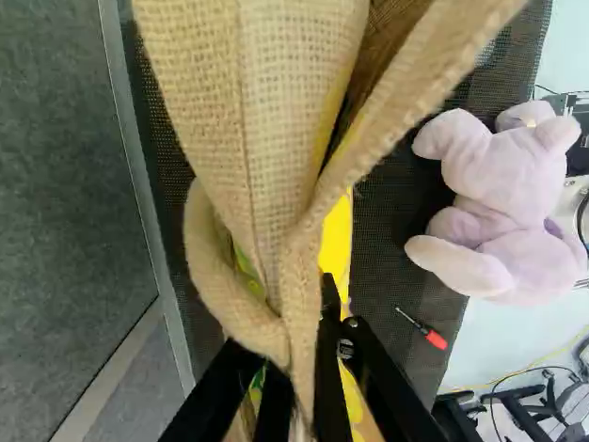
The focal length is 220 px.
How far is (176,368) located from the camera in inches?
17.79

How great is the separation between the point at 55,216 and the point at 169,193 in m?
0.163

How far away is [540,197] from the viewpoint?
0.840 feet

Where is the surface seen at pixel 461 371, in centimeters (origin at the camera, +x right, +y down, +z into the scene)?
(117.9, 106.9, 149.2)

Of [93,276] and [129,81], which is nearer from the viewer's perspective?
[93,276]

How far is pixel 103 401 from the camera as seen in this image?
25.8 centimetres

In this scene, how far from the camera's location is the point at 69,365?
22.0 cm

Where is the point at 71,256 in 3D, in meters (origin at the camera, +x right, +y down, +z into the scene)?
(-0.230, 0.037, 0.233)

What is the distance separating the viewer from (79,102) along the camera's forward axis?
0.808ft

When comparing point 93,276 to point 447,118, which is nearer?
point 93,276

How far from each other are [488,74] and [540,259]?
0.922ft

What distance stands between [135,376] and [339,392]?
14.99 inches

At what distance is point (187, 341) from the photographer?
1.530ft

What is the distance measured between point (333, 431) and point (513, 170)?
1.120 feet

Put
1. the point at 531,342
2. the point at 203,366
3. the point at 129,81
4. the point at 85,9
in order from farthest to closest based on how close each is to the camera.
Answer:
the point at 531,342, the point at 203,366, the point at 129,81, the point at 85,9

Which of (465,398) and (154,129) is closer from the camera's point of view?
(154,129)

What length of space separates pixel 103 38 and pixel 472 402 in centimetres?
263.7

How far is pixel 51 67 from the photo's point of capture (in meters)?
0.211

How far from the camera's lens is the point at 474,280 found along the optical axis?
0.926ft

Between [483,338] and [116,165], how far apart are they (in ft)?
6.622

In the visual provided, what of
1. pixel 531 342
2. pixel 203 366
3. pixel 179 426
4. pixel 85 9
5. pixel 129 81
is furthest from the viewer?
pixel 531 342

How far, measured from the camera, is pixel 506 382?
154.1 centimetres

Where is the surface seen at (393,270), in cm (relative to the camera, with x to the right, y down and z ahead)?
(19.8, 9.9, 44.1)
